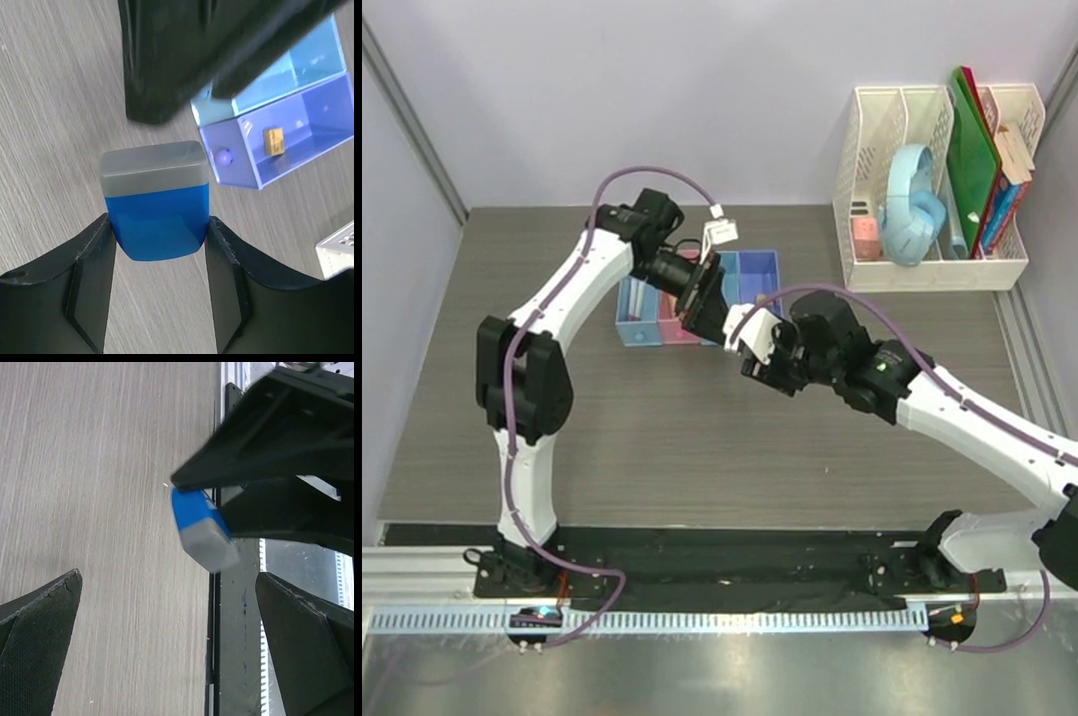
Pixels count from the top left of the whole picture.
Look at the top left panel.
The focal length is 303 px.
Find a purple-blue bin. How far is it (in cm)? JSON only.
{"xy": [312, 127], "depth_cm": 41.0}
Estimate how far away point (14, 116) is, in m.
0.282
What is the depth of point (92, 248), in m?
0.098
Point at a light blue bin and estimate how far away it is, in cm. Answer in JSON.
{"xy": [289, 73], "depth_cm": 39.7}
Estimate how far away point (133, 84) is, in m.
0.089
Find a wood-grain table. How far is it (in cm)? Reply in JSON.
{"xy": [12, 115], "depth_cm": 28.2}
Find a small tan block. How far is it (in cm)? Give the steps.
Position in the image: (274, 140)
Endpoints: (273, 128), (275, 156)
Span in the image = √((275 - 273)² + (156 - 128)²) = 28 px
Real span ≈ 3.4 cm
Depth = focal length · real span / span in the image = 303 · 3.4 / 28 = 36.8 cm
